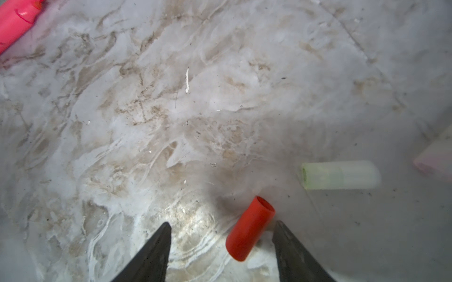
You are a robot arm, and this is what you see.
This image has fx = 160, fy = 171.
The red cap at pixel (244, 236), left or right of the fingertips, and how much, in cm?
Right 1.3 cm
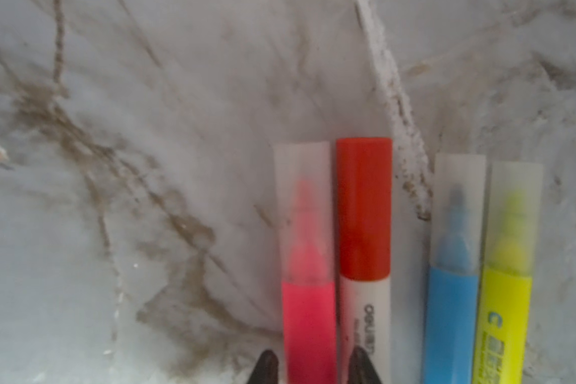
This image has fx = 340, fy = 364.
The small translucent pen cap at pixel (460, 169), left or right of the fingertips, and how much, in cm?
Right 4.5 cm
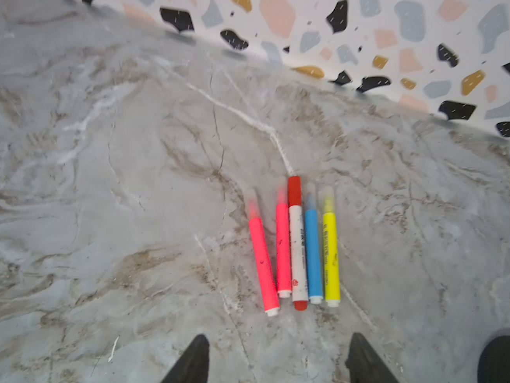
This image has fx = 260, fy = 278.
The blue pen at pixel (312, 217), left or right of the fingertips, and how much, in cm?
Right 3.6 cm
